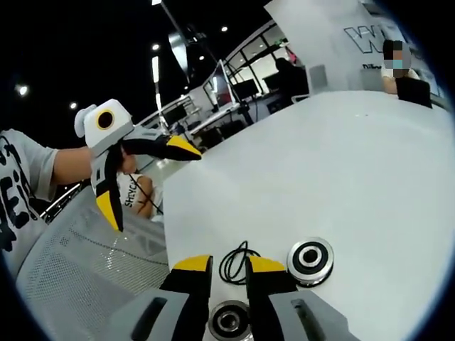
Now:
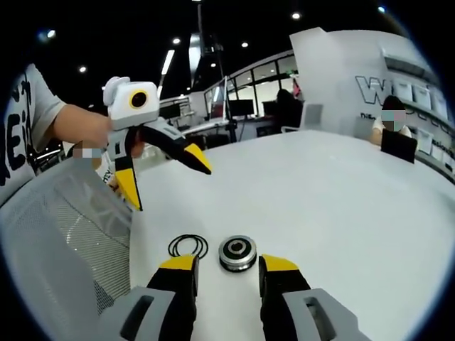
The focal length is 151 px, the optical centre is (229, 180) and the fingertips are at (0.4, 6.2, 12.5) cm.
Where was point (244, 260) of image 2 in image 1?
[321, 272]
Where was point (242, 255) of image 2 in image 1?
[318, 267]
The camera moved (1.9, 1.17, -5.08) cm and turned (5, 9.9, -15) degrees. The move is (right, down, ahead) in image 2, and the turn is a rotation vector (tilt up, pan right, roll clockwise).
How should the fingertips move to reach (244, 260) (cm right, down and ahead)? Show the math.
Match in image 1: (321, 272)
Lens distortion: too large to triangulate
Estimated depth ≈ 13.8 cm
Right of the camera ≈ 1.5 cm
Down from the camera ≈ 8.2 cm
From the fingertips = (right, down, depth) - fingertips = (1.5, 8.2, 13.8) - (0.4, 6.2, 12.5) = (1.1, 2.0, 1.3) cm
Between the fingers? no
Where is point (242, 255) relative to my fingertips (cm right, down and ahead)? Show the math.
Match in image 1: (318, 267)
Lens distortion: too large to triangulate
Estimated depth ≈ 14.3 cm
Right of the camera ≈ 1.4 cm
Down from the camera ≈ 7.8 cm
From the fingertips = (right, down, depth) - fingertips = (1.4, 7.8, 14.3) - (0.4, 6.2, 12.5) = (1.0, 1.6, 1.8) cm
Between the fingers? no
